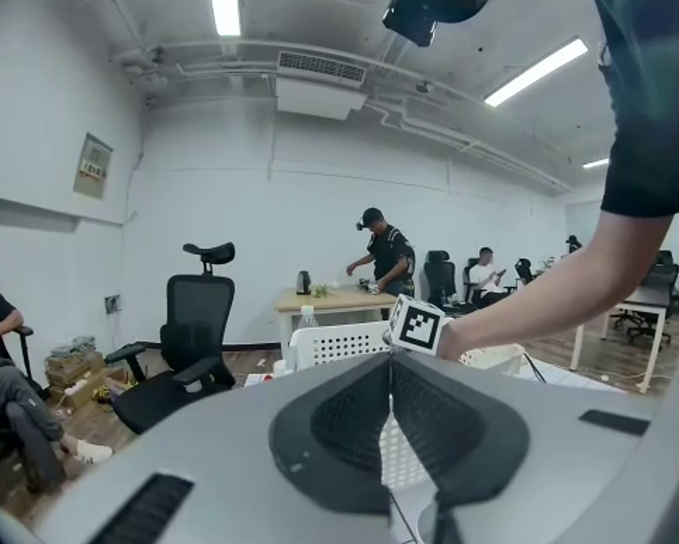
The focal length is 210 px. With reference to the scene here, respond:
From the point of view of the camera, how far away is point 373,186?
2606 mm

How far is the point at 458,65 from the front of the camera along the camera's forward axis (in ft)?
5.46

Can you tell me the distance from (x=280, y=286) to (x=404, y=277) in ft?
4.59

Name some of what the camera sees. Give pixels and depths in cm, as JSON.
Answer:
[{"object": "basket", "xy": [339, 343], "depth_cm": 45.1}]

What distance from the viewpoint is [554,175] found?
9.729 feet

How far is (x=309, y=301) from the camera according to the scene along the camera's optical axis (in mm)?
1766

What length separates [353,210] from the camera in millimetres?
2584

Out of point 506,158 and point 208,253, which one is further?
point 506,158

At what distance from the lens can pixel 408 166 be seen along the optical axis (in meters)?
2.67

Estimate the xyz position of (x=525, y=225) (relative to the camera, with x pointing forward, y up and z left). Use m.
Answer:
(3.210, 0.896, -3.710)

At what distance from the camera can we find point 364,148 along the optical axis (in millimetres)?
2546

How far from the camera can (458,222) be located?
2871 millimetres

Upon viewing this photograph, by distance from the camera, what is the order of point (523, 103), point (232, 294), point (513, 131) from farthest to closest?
point (513, 131), point (523, 103), point (232, 294)

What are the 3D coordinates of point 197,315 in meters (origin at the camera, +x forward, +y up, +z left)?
(1.131, -0.250, 0.800)

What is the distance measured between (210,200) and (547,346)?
4.29 metres

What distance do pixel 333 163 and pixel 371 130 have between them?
0.78 metres

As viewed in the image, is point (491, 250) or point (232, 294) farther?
point (491, 250)

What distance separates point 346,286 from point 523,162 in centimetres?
355.1
